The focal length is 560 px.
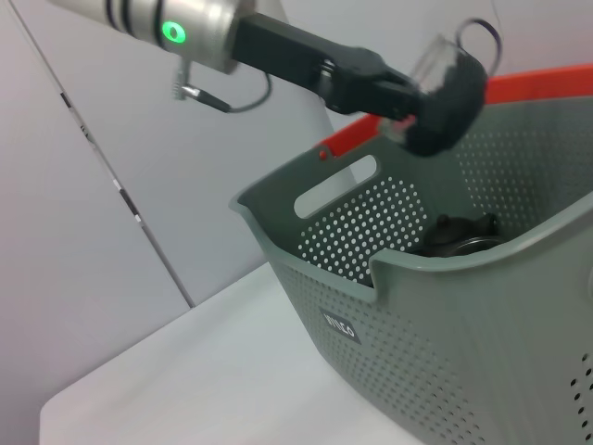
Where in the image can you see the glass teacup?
(444, 89)

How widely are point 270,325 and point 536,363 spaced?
0.444m

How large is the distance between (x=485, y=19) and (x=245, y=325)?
45.1cm

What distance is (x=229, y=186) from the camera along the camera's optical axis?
84.2cm

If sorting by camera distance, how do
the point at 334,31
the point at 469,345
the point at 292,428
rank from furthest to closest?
the point at 334,31
the point at 292,428
the point at 469,345

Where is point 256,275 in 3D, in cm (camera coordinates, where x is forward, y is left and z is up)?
(85.5, 7.0, -7.6)

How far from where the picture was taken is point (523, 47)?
0.550 meters

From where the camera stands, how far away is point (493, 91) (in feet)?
1.713

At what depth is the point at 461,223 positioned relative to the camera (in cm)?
60.9

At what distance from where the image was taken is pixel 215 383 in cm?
63.7

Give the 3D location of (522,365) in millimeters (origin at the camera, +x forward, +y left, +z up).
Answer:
(283, -110, -70)

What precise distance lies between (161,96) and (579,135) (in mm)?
532

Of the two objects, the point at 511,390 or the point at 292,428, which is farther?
the point at 292,428

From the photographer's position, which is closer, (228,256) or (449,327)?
(449,327)

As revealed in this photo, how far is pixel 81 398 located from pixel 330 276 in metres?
0.518

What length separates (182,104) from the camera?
31.01 inches

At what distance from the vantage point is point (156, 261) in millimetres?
816

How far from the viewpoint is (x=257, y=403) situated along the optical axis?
22.40 inches
